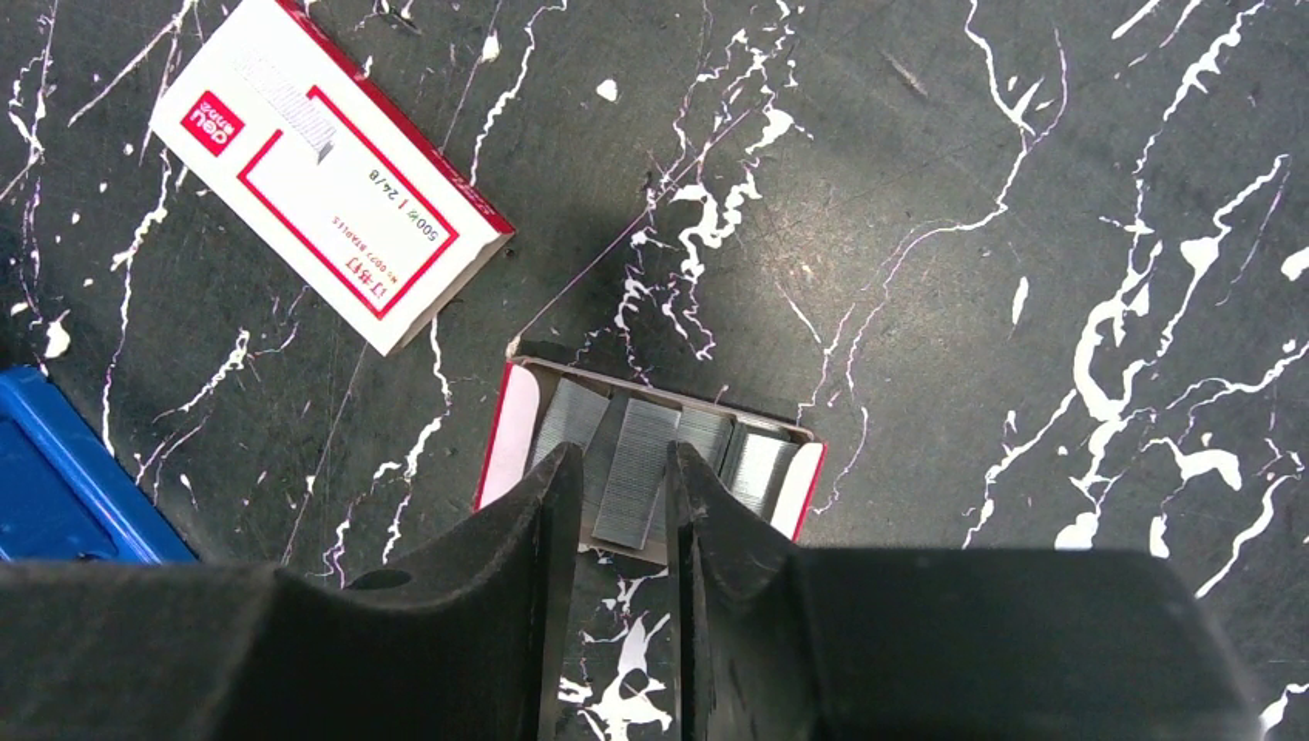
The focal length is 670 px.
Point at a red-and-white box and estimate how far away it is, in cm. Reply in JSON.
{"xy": [275, 119], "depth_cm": 13.8}
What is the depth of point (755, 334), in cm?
15.4
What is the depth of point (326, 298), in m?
0.146
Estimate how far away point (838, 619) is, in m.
0.036
